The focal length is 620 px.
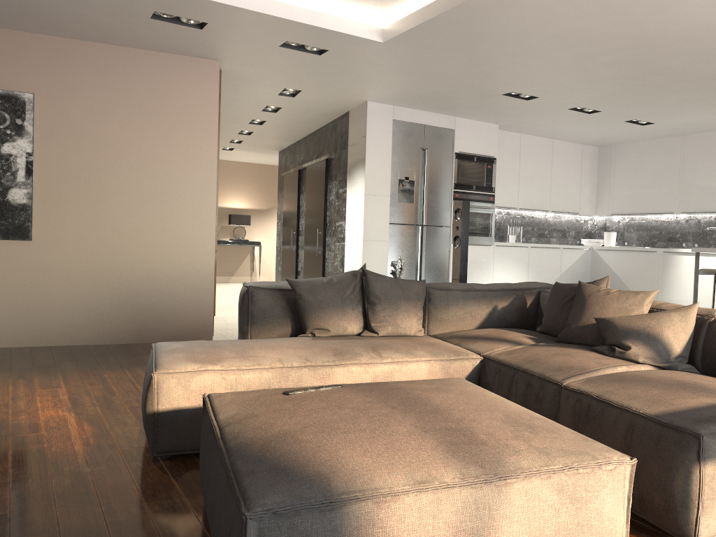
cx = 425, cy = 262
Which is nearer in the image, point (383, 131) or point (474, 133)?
point (383, 131)

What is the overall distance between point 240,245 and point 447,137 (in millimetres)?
6412

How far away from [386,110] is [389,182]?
806mm

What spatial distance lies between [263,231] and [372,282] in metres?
10.1

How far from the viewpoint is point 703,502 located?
1.94 meters

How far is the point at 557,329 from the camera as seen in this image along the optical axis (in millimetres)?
3551

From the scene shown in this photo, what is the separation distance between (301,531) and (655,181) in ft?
26.6

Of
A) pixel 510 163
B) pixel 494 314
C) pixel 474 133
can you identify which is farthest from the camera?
pixel 510 163

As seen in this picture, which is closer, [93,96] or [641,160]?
[93,96]

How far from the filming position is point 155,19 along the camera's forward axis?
447cm

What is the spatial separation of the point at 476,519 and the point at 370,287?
6.77 feet

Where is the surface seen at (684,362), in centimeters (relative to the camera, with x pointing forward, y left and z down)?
(280, -118, 46)

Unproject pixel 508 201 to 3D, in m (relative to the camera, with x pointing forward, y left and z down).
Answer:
(8.34, -1.13, -0.83)

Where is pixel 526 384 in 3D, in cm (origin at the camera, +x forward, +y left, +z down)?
(276, -45, 55)

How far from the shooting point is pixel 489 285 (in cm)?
408

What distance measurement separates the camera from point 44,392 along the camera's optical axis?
3574mm

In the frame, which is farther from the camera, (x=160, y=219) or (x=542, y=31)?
(x=160, y=219)

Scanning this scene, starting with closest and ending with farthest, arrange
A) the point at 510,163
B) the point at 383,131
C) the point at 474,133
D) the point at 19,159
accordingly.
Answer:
the point at 19,159
the point at 383,131
the point at 474,133
the point at 510,163

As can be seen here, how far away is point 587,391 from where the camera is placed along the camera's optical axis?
243 cm

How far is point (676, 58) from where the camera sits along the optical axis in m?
4.92

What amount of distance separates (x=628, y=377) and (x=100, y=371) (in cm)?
346

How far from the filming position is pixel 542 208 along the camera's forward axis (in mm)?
8701

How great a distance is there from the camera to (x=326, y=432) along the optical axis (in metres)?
1.66
